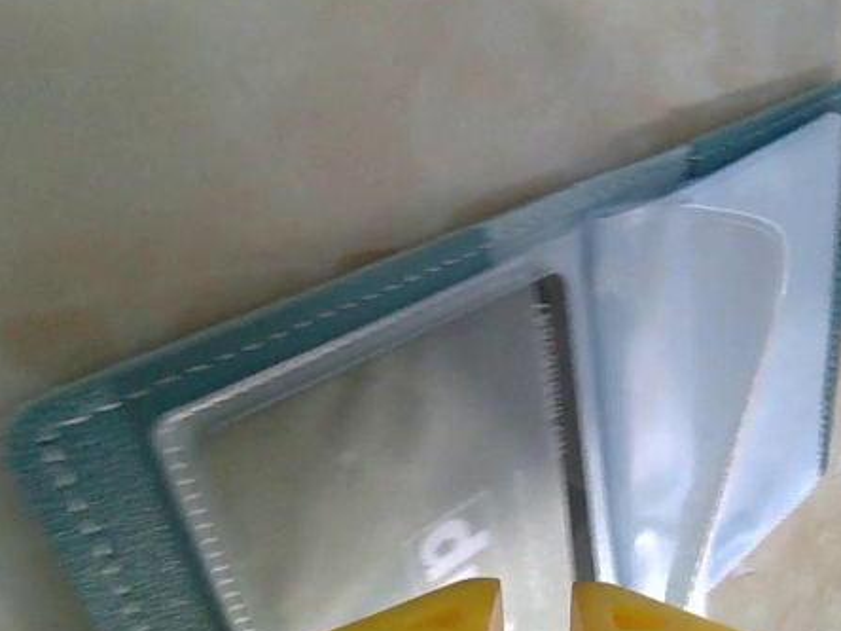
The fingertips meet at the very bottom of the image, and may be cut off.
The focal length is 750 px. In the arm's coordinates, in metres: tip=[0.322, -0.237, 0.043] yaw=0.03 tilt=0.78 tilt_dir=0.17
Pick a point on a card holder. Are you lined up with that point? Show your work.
Card holder: pixel (411, 453)
Spot straight below the gripper: (438, 547)
Gap right in the image ≈ -0.003 m
Gap up in the image ≈ 0.017 m
Image right, in the arm's axes = (cos(yaw), sin(yaw)) = (cos(0.03), sin(0.03)) = (1.000, 0.030)
Image up, in the arm's axes = (-sin(yaw), cos(yaw)) = (-0.030, 1.000)
Move = gap right × image right + gap up × image up = -0.003 × (1.000, 0.030) + 0.017 × (-0.030, 1.000) = (-0.004, 0.017) m
New position = tip + move = (0.322, -0.237) + (-0.004, 0.017) = (0.318, -0.220) m
Length of the move = √((-0.004)² + 0.017²) = 0.017 m
Lined up (within 0.02 m)? 0.017 < 0.02, so yes
